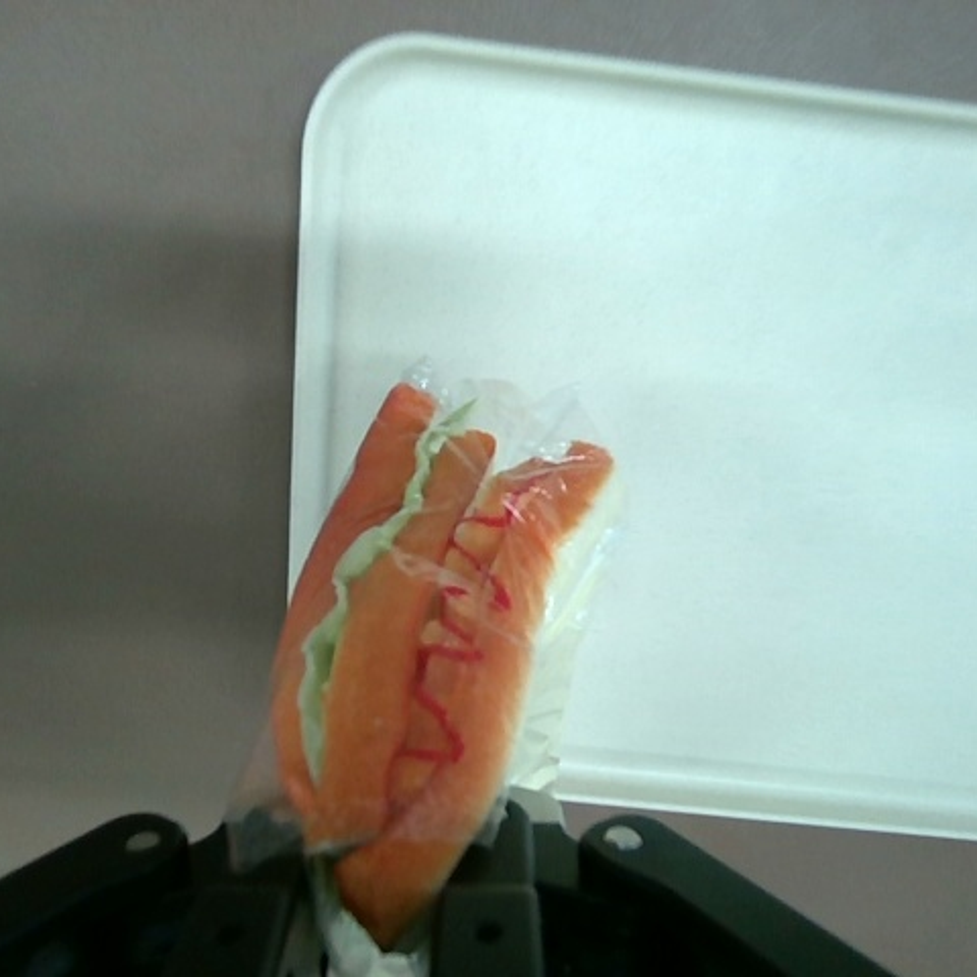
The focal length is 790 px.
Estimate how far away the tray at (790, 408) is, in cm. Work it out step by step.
Physical size ≈ 27.3 cm
Edge pixels: (678, 810), (749, 80)
Size in pixels = √((749 − 678)² + (810 − 80)²) = 733 px
Distance from the camera = focal length × physical size / size in pixels = 790 × 27.3 / 733 = 29.4 cm
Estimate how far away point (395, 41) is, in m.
0.231
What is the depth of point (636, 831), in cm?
10.9
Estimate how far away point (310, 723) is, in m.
0.112
